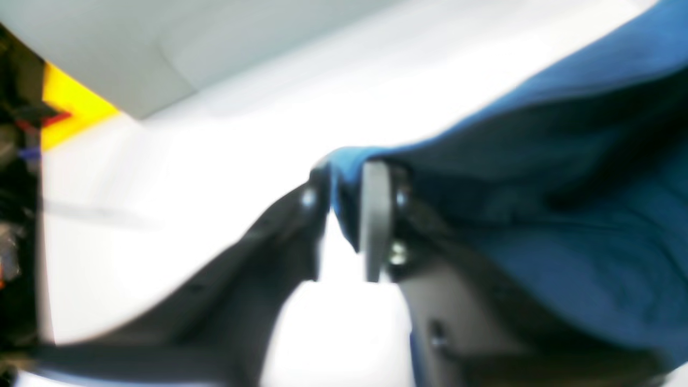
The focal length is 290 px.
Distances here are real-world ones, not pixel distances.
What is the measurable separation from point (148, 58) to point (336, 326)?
0.41m

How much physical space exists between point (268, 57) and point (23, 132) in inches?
17.63

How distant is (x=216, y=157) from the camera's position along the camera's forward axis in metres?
0.40

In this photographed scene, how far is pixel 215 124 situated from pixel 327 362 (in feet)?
1.13

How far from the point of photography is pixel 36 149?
47.0 centimetres

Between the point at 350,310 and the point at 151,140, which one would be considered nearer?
the point at 350,310

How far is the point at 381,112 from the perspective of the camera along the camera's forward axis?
382mm

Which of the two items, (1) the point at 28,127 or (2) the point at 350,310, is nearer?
(2) the point at 350,310

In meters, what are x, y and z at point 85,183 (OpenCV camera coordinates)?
(-0.390, -0.020, 0.426)

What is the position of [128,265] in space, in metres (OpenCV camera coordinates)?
(-0.280, 0.087, 0.366)

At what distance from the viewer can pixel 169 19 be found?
346 millimetres

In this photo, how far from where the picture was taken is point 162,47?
369 mm

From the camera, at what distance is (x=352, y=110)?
0.39m

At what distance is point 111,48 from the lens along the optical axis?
346mm

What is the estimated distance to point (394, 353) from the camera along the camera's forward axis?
0.955 ft

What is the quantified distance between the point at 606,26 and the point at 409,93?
0.26 meters

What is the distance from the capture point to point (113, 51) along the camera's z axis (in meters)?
0.35

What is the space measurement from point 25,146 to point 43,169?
77 mm

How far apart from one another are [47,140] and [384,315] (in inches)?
23.66

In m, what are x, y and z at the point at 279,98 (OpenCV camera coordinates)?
(-0.101, -0.140, 0.417)
